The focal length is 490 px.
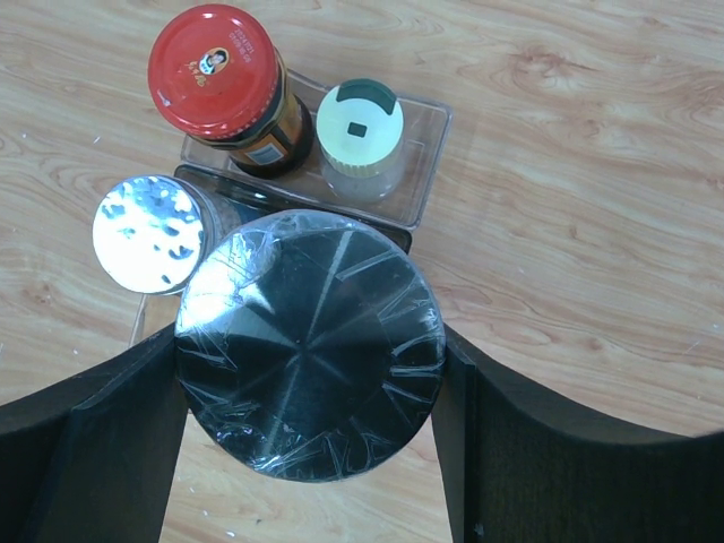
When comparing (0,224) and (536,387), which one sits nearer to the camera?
(536,387)

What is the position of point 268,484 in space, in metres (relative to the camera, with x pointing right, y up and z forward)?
(-0.074, -0.169, 0.380)

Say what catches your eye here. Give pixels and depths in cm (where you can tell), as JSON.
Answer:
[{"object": "black-capped jar", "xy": [307, 339], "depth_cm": 11.9}, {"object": "clear tray", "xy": [430, 128]}]

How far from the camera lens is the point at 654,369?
36.4cm

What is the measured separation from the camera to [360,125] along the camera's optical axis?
258 mm

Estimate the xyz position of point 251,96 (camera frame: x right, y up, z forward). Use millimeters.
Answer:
(-54, 85, 232)

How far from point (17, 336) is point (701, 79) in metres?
0.562

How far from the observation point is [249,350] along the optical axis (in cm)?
11.9

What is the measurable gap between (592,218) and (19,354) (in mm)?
466

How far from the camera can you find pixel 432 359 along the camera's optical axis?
0.121 meters

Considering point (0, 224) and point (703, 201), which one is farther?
point (0, 224)

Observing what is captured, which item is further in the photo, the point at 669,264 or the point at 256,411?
the point at 669,264

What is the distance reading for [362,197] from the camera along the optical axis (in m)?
0.345

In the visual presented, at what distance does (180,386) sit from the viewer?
126 millimetres

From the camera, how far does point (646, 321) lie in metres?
0.364

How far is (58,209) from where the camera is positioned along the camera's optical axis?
0.382 meters

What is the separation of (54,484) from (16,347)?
1.321 feet
